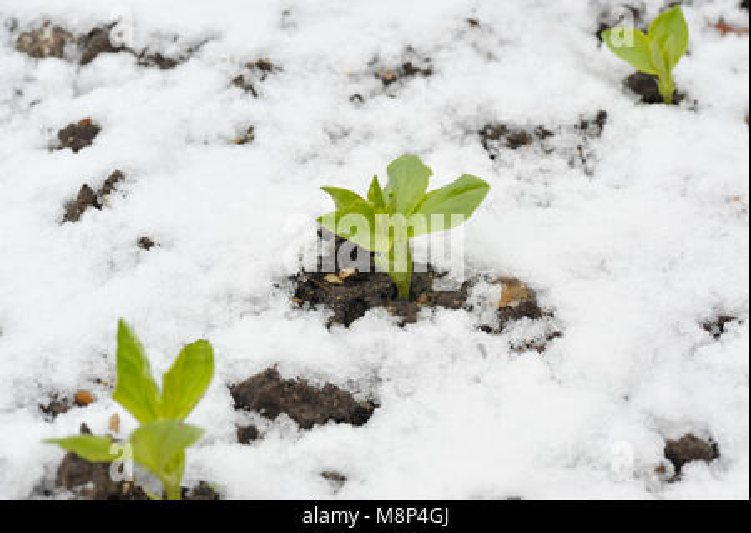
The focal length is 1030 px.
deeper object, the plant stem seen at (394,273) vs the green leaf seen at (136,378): The plant stem
